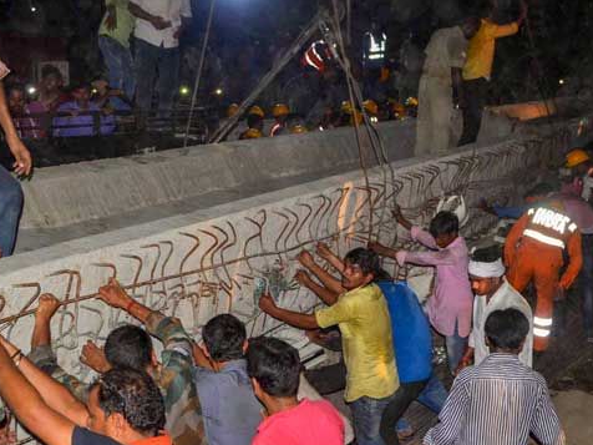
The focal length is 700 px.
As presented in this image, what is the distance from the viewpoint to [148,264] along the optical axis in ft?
12.1

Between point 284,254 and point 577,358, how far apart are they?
3822mm

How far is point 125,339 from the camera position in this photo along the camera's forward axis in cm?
314

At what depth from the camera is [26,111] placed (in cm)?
749

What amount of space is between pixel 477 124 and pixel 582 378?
326cm

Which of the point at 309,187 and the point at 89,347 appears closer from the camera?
the point at 89,347

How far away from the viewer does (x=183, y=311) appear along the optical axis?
13.2ft

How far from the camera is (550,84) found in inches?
690

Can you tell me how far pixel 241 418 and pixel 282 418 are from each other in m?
0.32

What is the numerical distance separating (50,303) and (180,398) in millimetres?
744

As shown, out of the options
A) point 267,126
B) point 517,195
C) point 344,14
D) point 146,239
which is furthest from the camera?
point 267,126

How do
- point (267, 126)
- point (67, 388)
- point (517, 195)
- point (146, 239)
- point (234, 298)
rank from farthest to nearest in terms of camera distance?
point (267, 126) → point (517, 195) → point (234, 298) → point (146, 239) → point (67, 388)

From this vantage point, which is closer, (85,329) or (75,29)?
(85,329)

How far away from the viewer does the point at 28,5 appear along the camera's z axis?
34.1 ft

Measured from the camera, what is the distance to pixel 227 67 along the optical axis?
12.5m

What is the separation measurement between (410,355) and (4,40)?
836cm

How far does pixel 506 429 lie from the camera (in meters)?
3.67

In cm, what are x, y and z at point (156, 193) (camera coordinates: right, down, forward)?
(-124, -25, 615)

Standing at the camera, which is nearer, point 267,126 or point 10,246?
point 10,246

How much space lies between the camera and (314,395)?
422 cm

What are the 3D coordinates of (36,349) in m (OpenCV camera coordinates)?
(-1.18, 0.58, 3.12)

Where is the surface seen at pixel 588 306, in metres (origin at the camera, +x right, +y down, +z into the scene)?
(3.06, 0.88, 7.46)

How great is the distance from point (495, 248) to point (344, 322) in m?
2.28
